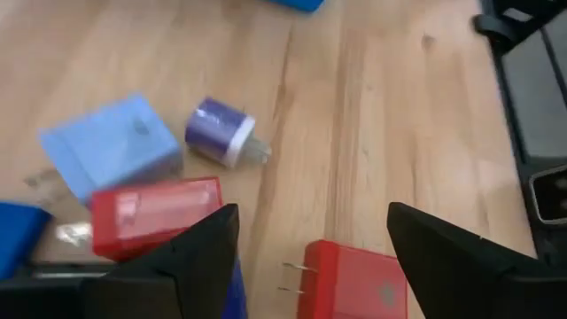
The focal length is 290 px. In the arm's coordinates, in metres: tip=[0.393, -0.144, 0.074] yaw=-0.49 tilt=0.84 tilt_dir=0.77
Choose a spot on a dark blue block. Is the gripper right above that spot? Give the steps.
Dark blue block: at (24, 218)
Where the gripper would land: (262, 245)
Gap right in the picture ≈ -0.119 m
Gap up in the picture ≈ 0.004 m
Picture right, in the arm's axes = (cos(yaw), sin(yaw)) = (cos(-0.49), sin(-0.49)) = (0.882, -0.471)
Picture up, in the arm's axes = (-sin(yaw), cos(yaw)) = (0.471, 0.882)
Move = gap right × picture right + gap up × picture up = -0.119 × (0.882, -0.471) + 0.004 × (0.471, 0.882) = (-0.103, 0.060) m
New position = tip + move = (0.393, -0.144) + (-0.103, 0.060) = (0.290, -0.084) m
Length of the move = √((-0.103)² + 0.060²) = 0.119 m
Lined up (within 0.02 m)? 0.119 ≥ 0.02, so no
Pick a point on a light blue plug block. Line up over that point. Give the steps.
Light blue plug block: at (112, 149)
Where the gripper would land: (262, 245)
Gap right in the picture ≈ -0.086 m
Gap up in the picture ≈ 0.039 m
Picture right, in the arm's axes = (cos(yaw), sin(yaw)) = (cos(-0.49), sin(-0.49)) = (0.882, -0.471)
Picture up, in the arm's axes = (-sin(yaw), cos(yaw)) = (0.471, 0.882)
Move = gap right × picture right + gap up × picture up = -0.086 × (0.882, -0.471) + 0.039 × (0.471, 0.882) = (-0.057, 0.075) m
New position = tip + move = (0.393, -0.144) + (-0.057, 0.075) = (0.336, -0.069) m
Length of the move = √((-0.057)² + 0.075²) = 0.094 m
Lined up already (within 0.02 m)? 0.094 ≥ 0.02, so no
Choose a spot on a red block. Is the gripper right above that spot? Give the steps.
Red block: at (144, 213)
Where the gripper would land: (262, 245)
Gap right in the picture ≈ -0.062 m
Gap up in the picture ≈ 0.003 m
Picture right, in the arm's axes = (cos(yaw), sin(yaw)) = (cos(-0.49), sin(-0.49)) = (0.882, -0.471)
Picture up, in the arm's axes = (-sin(yaw), cos(yaw)) = (0.471, 0.882)
Move = gap right × picture right + gap up × picture up = -0.062 × (0.882, -0.471) + 0.003 × (0.471, 0.882) = (-0.053, 0.032) m
New position = tip + move = (0.393, -0.144) + (-0.053, 0.032) = (0.340, -0.112) m
Length of the move = √((-0.053)² + 0.032²) = 0.062 m
Lined up (within 0.02 m)? 0.062 ≥ 0.02, so no
